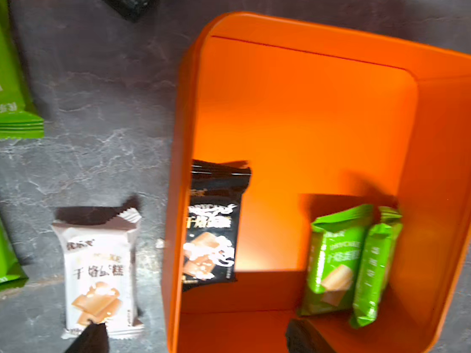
(1) A curtain drawn sideways across the camera's view hides the black packet located at <220, 183> sooner than the white packet located at <98, 247>. Was it drawn from the right or left? Format: JSON
Solution: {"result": "right"}
(2) In a left-right flipped copy of this picture, which side would the black packet located at <220, 183> be on relative to the white packet located at <98, 247>, left or right? Format: JSON
Solution: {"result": "left"}
